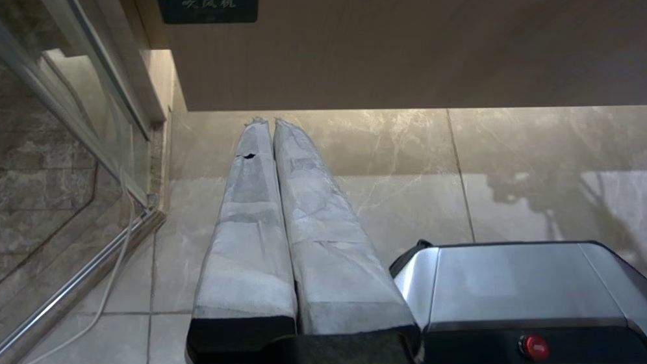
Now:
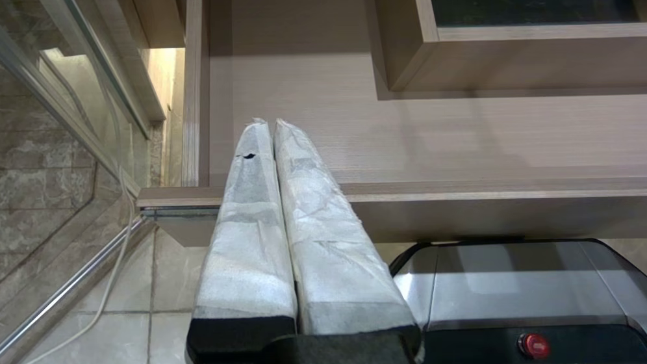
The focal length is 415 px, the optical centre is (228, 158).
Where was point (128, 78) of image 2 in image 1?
[129, 79]
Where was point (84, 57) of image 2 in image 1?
[86, 58]
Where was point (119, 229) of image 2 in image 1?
[119, 230]
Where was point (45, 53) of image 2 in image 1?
[47, 54]
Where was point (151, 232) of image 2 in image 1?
[151, 233]
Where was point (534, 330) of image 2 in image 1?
[534, 332]
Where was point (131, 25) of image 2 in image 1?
[133, 26]
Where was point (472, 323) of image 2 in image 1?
[472, 325]
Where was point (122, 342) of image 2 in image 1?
[121, 343]
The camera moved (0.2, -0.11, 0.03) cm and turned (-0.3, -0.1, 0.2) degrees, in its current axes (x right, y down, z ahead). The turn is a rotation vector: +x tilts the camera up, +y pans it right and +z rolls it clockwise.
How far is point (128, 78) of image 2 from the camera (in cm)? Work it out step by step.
Match in image 1: (129, 79)
Lens distortion: small
Without the rotation = (129, 79) rotated by (0.3, 0.1, -0.2) degrees = (129, 77)
Shift in x = 129 - 128 = 1 px, too small to triangulate
Estimated depth ≈ 61.5 cm
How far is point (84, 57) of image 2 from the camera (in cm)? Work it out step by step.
Match in image 1: (86, 58)
Lens distortion: small
Without the rotation = (86, 58) rotated by (0.3, 0.1, -0.2) degrees = (86, 56)
Shift in x = 86 - 84 = 2 px, too small to triangulate
Estimated depth ≈ 44.9 cm
